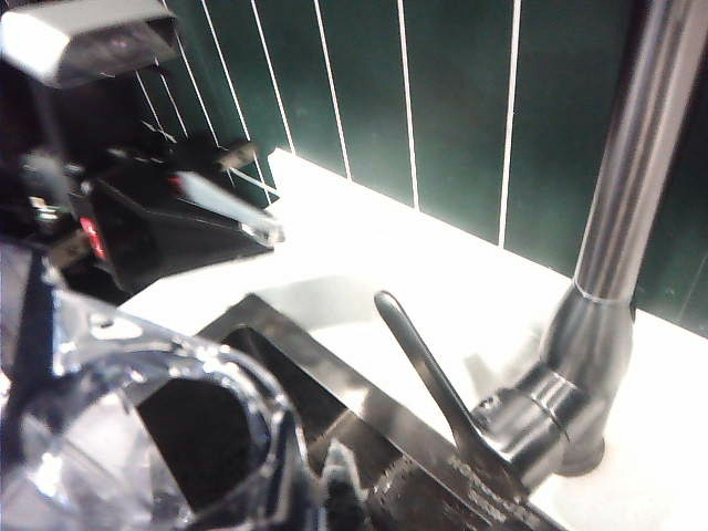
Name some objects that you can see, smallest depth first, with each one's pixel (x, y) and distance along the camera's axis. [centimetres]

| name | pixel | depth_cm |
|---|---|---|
| metal kitchen faucet | [553, 419] | 23.2 |
| black kitchen sink | [414, 478] | 30.9 |

